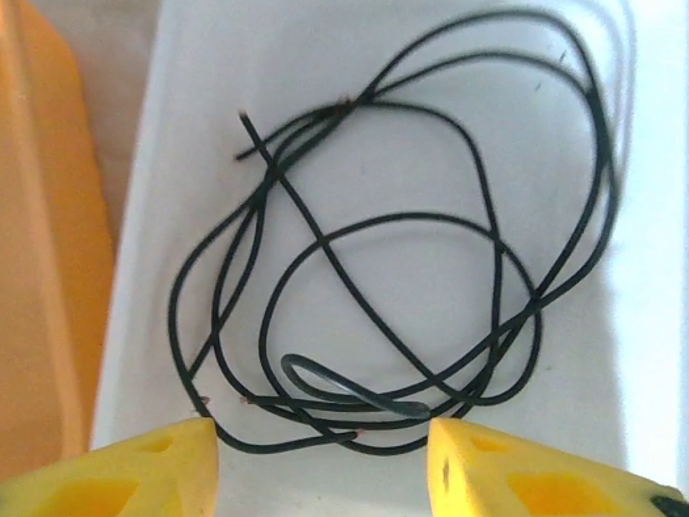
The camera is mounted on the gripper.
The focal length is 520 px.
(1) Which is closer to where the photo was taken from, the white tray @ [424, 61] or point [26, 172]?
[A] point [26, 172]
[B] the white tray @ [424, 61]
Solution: A
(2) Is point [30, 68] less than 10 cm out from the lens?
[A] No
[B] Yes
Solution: A
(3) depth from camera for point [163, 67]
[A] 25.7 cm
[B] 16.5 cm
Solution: B
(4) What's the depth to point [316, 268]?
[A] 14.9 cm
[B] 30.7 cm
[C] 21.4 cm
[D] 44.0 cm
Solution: C
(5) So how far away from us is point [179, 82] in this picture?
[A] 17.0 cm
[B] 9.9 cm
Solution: A
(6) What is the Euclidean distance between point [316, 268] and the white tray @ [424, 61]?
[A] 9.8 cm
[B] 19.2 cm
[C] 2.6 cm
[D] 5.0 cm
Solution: A
